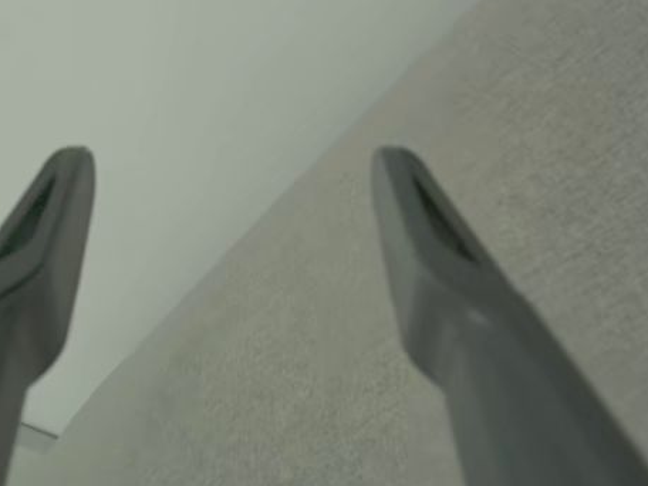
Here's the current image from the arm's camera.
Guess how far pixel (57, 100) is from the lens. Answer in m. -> Depth: 0.667 meters.
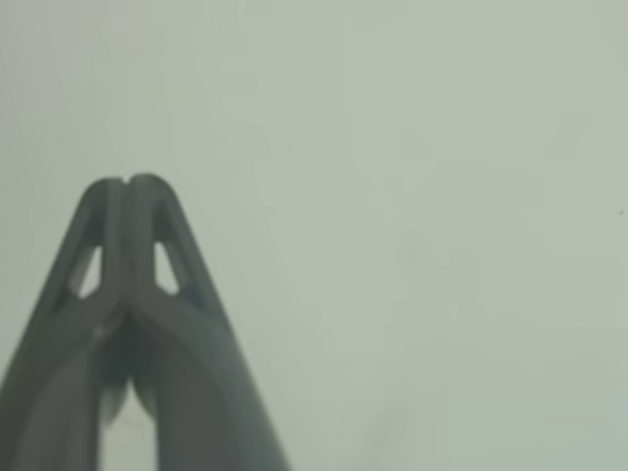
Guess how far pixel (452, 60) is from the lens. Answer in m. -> Depth: 0.685 meters.
